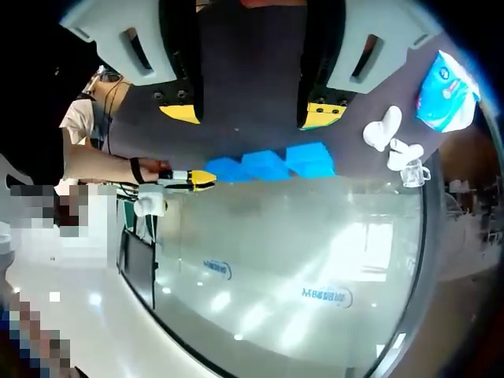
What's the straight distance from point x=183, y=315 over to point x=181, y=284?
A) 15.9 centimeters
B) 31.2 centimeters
B) 31.2 centimeters
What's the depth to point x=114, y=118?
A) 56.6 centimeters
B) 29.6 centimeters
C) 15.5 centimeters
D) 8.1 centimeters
B) 29.6 centimeters
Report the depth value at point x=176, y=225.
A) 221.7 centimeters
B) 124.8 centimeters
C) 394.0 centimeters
B) 124.8 centimeters
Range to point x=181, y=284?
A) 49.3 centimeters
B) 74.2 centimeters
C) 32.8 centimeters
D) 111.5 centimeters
D) 111.5 centimeters
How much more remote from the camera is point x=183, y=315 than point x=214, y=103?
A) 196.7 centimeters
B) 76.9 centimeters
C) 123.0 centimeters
B) 76.9 centimeters
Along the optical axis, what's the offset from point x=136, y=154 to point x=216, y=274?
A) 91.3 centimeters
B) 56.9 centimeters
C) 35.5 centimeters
C) 35.5 centimeters
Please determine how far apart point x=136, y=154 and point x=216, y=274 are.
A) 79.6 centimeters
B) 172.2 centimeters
A) 79.6 centimeters
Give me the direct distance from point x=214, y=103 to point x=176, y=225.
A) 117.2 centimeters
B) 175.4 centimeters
A) 117.2 centimeters
